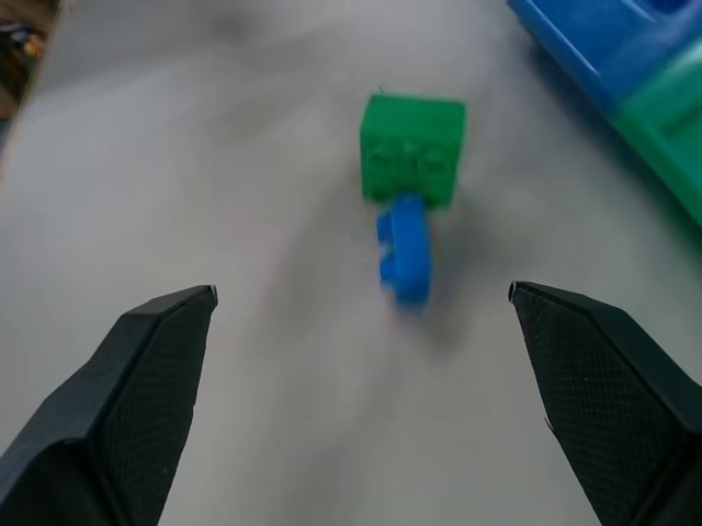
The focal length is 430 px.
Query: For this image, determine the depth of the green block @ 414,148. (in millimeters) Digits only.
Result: 143
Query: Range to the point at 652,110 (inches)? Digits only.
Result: 5.7
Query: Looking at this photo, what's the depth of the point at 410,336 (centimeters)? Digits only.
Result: 13.8
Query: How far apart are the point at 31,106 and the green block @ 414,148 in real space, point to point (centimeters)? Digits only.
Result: 20.5
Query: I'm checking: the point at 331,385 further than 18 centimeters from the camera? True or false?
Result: False
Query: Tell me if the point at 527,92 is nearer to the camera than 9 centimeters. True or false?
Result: False
